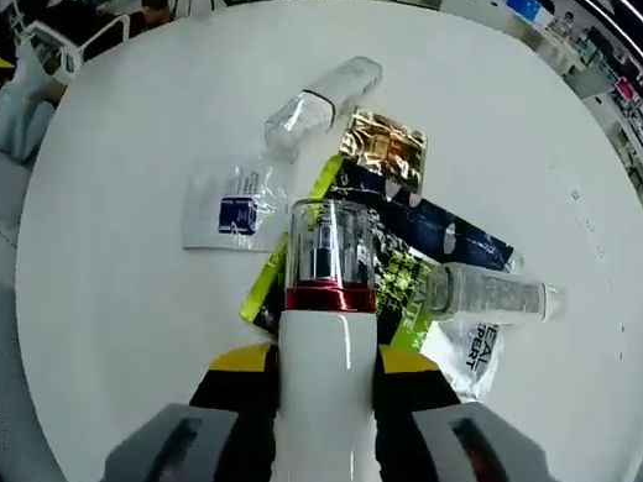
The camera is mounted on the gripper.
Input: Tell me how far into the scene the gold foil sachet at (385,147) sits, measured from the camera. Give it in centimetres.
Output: 17.7 cm
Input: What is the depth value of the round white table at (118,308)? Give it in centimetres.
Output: 12.0 cm
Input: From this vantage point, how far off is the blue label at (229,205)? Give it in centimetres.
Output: 14.9 cm
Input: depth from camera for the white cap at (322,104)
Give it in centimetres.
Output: 15.7 cm
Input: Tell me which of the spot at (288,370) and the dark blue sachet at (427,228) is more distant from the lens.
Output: the dark blue sachet at (427,228)
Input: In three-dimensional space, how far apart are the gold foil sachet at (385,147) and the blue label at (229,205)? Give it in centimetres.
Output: 11.6 cm
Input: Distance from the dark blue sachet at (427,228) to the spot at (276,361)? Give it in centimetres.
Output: 11.8 cm
